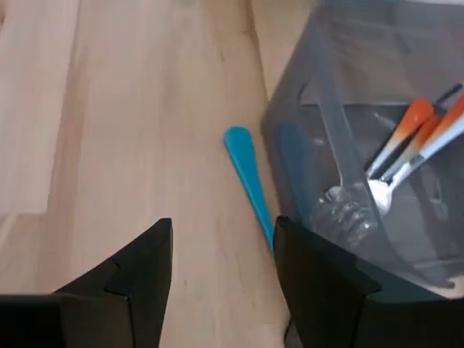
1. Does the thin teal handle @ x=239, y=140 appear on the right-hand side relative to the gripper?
Yep.
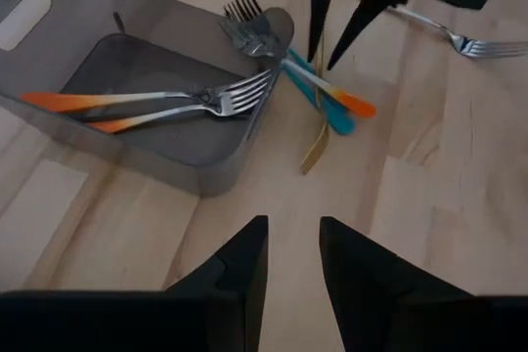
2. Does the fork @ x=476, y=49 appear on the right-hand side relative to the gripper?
Yep.
